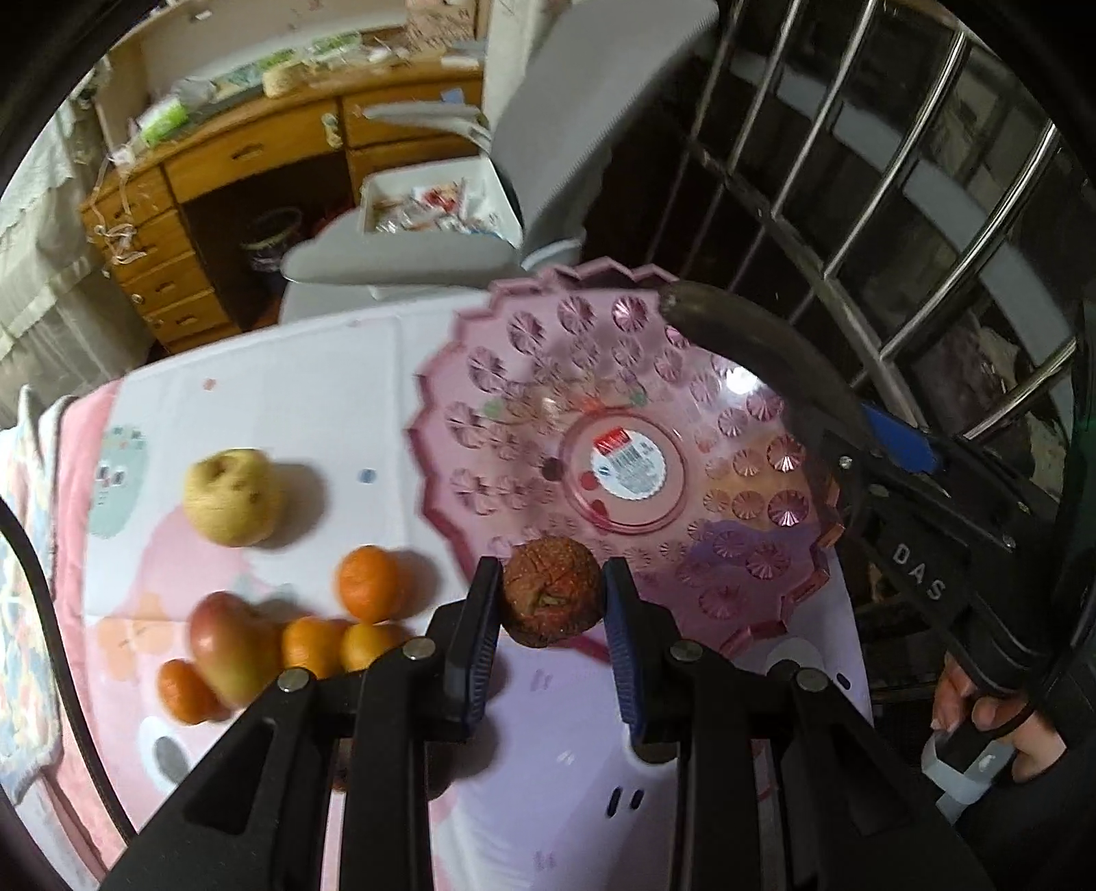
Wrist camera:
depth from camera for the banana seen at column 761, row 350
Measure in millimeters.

144 millimeters

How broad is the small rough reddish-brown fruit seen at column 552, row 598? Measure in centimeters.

2.7 centimeters

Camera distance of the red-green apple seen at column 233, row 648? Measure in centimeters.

16.5 centimeters

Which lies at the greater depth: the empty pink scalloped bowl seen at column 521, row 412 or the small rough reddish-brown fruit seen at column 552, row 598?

The empty pink scalloped bowl

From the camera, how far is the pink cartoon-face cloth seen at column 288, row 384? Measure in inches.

11.8 inches

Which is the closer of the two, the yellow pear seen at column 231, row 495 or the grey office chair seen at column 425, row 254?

The yellow pear

